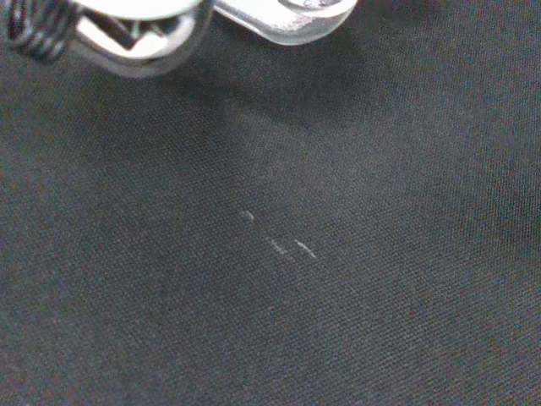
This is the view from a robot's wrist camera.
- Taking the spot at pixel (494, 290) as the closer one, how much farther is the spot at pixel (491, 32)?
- 30 millimeters.
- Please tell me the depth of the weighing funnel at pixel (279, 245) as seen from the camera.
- 120 millimeters.
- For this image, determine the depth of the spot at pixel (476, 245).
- 128 millimeters.
